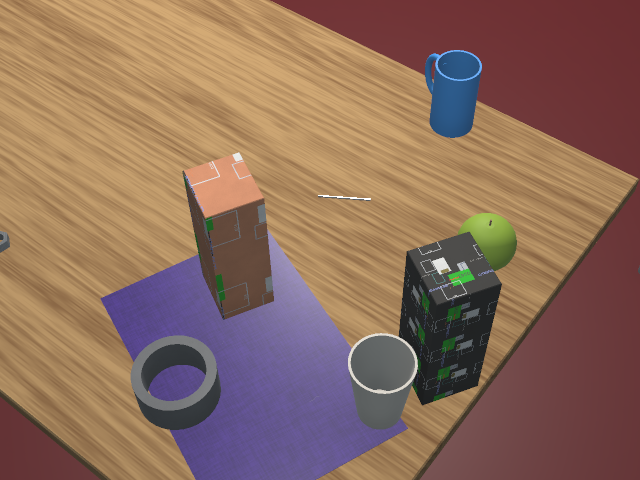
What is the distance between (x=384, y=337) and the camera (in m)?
1.03

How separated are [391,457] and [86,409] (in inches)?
14.42

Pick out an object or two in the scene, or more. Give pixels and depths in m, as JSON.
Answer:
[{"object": "box", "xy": [230, 234], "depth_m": 1.054}]

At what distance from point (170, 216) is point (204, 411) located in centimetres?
32.1

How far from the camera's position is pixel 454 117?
1337 millimetres

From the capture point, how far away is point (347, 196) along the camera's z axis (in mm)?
1302

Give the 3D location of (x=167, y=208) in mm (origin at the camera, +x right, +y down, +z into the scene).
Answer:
(-214, -44, 1294)

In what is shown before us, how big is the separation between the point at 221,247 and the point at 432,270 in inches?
10.06

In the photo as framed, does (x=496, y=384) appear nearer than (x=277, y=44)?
No

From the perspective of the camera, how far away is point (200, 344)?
1097mm

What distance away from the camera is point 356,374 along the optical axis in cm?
105.3

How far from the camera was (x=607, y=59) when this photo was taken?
2559 millimetres

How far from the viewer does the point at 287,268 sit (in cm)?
122.5

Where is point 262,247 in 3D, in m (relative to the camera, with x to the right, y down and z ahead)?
(-0.068, 0.009, 1.097)

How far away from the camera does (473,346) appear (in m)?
1.03

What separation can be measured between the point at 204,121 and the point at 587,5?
1.70 metres

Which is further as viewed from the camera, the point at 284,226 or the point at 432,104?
the point at 432,104
